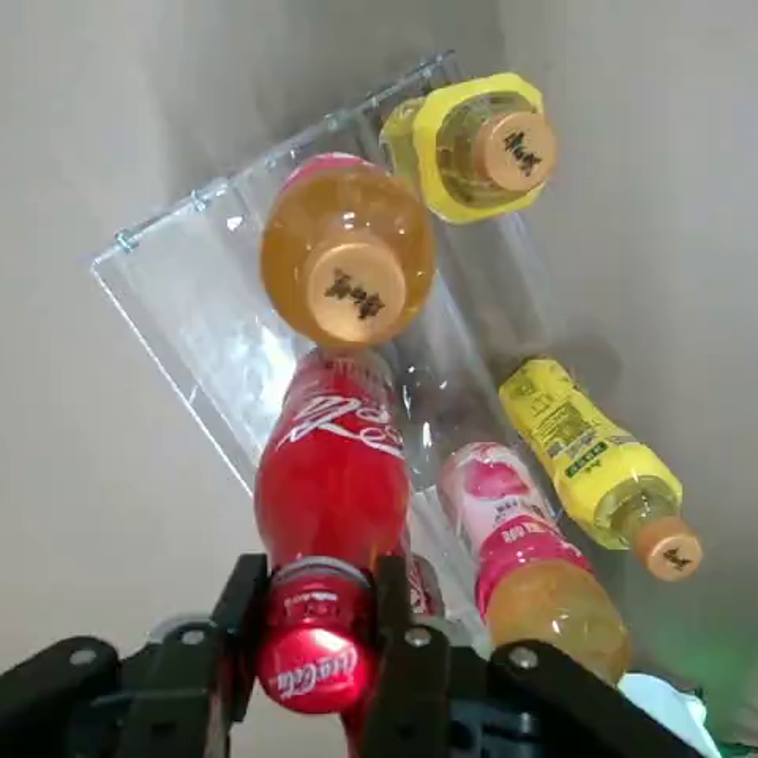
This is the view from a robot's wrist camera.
Input: How wide does the hand have to open to take the red cap located at (316, 659), in mm?
Output: 21 mm.
Input: longest dimension the red cap located at (316, 659)
Answer in mm.
Output: 34 mm.
